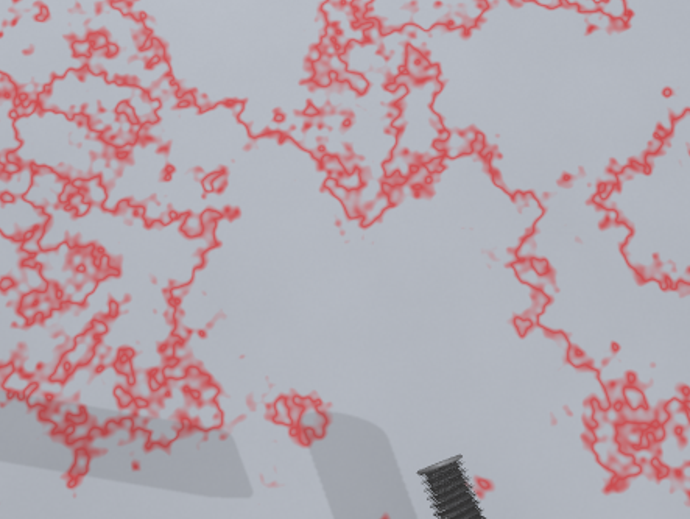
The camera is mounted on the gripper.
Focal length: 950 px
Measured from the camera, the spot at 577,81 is 21.7 centimetres away.
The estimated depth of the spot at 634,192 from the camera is 21.1 centimetres.
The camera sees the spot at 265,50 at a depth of 22.2 centimetres.
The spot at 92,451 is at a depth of 20.5 centimetres.
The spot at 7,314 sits 21.2 centimetres from the camera.
